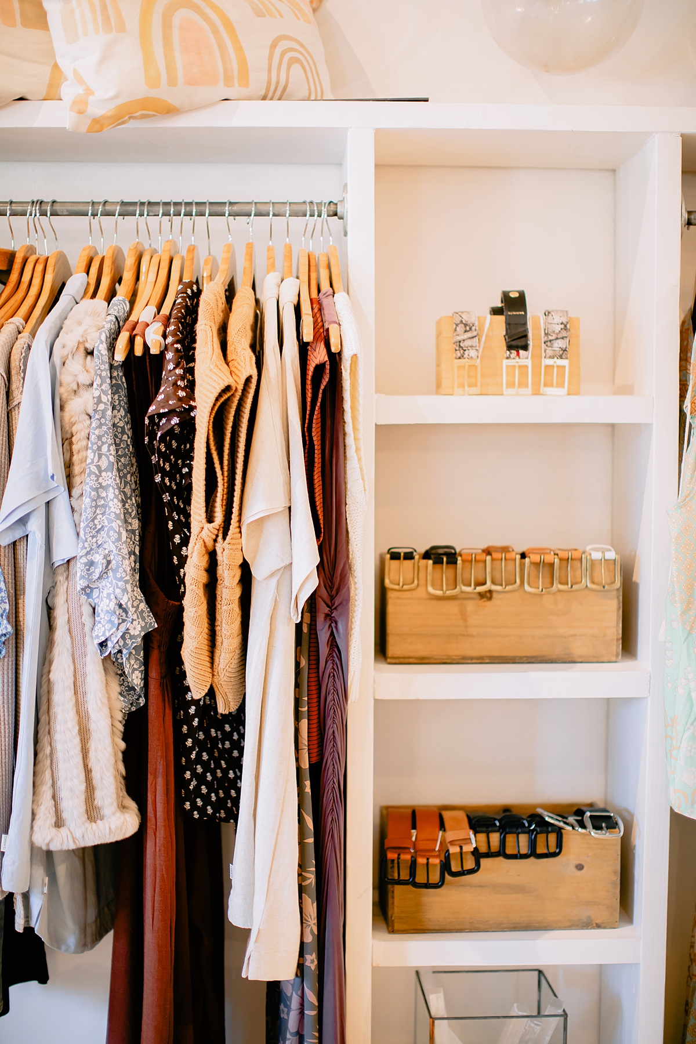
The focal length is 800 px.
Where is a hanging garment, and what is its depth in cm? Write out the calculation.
Position in the image: (270, 690)
Edge pixels: (265, 977), (270, 272)
Apparent size = √((270 - 265)² + (977 - 272)²) = 705 px
Real size ≈ 103.3 cm
Distance = focal length × real size / apparent size = 800 × 103.3 / 705 = 117.2 cm
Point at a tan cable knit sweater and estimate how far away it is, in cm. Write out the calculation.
Position in the image: (232, 524)
Edge pixels: (225, 712), (244, 286)
Apparent size = √((244 - 225)² + (712 - 286)²) = 426 px
Real size ≈ 61.9 cm
Distance = focal length × real size / apparent size = 800 × 61.9 / 426 = 116.2 cm
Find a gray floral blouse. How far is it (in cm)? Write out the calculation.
Position in the image: (115, 520)
Edge pixels: (112, 301), (124, 708)
Apparent size = √((124 - 112)² + (708 - 301)²) = 407 px
Real size ≈ 59.4 cm
Distance = focal length × real size / apparent size = 800 × 59.4 / 407 = 116.8 cm
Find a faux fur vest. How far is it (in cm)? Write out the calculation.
Position in the image: (74, 652)
Edge pixels: (78, 305), (78, 844)
Apparent size = 844 - 305 = 539 px
Real size ≈ 79.2 cm
Distance = focal length × real size / apparent size = 800 × 79.2 / 539 = 117.6 cm
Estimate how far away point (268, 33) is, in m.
1.354
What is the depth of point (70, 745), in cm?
116.7
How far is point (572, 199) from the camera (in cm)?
160.8
